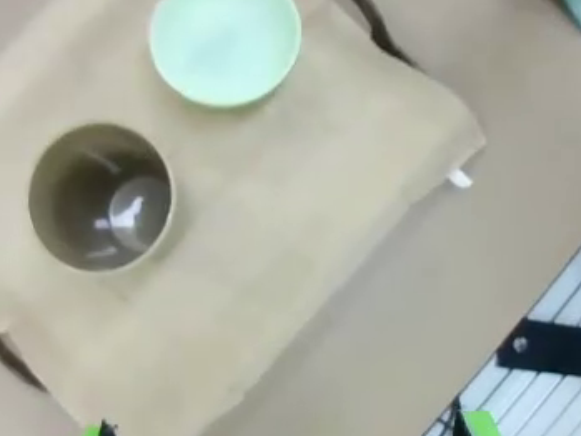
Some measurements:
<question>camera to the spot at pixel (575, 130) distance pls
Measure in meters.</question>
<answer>The estimated depth of the spot at pixel (575, 130) from the camera is 0.514 meters.</answer>
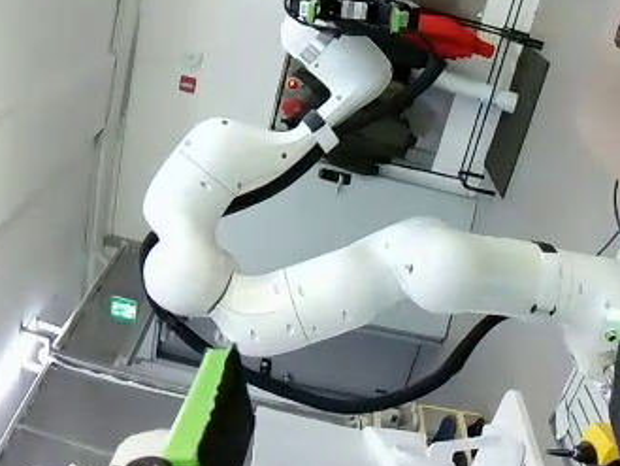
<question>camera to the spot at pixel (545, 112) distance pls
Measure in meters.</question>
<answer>The estimated depth of the spot at pixel (545, 112) from the camera is 3.446 meters.</answer>
